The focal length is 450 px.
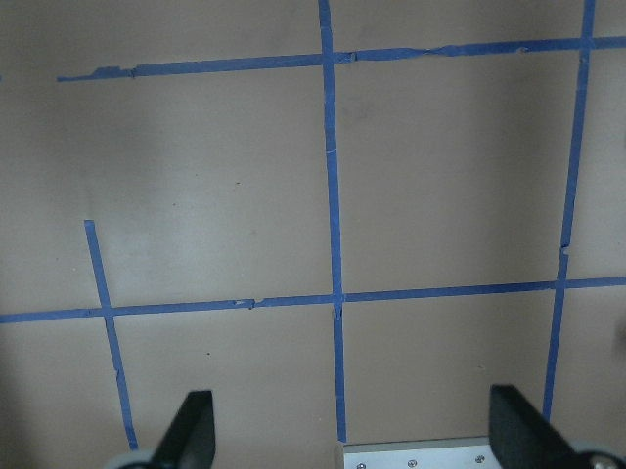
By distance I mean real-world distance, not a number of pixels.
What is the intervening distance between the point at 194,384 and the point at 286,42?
0.375 metres

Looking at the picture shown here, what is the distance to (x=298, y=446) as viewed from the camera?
1.774 feet

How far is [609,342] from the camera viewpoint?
1.661 ft

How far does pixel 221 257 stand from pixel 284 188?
0.322 feet

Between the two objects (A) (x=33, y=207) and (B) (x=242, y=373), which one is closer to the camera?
(A) (x=33, y=207)

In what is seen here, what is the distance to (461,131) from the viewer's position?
0.437m

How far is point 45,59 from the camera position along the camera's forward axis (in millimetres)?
413

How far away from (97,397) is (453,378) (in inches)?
15.96

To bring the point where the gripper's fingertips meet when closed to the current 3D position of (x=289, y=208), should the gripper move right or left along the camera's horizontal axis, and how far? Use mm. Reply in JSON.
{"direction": "left", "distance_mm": 38}

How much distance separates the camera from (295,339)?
49.9cm

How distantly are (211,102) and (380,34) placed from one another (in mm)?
167

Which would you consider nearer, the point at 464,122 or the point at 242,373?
the point at 464,122

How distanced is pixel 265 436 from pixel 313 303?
0.180 m

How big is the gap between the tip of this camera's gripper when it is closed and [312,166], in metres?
0.311

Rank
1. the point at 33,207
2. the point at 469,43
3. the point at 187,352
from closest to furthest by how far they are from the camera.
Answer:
the point at 469,43 < the point at 33,207 < the point at 187,352

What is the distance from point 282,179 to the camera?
44.8 cm

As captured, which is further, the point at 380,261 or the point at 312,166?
the point at 380,261

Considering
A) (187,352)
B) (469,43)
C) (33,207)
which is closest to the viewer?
(469,43)

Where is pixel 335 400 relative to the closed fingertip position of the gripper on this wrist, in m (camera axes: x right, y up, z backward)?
(0.011, -0.133, -0.363)

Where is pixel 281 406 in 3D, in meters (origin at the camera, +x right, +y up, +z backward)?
(-0.039, -0.199, -0.524)

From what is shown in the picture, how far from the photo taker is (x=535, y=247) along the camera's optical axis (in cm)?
47.3

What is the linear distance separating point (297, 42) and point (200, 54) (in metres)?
0.090

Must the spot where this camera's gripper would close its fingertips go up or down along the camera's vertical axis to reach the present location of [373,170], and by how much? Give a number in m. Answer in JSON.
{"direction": "up", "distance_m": 0.121}

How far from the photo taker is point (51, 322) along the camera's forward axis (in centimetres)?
48.9

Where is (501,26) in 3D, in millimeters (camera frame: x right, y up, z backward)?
(169, 189, -411)

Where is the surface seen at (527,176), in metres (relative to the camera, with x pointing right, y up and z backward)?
(0.211, 0.058, -0.451)

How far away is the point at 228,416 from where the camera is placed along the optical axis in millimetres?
527
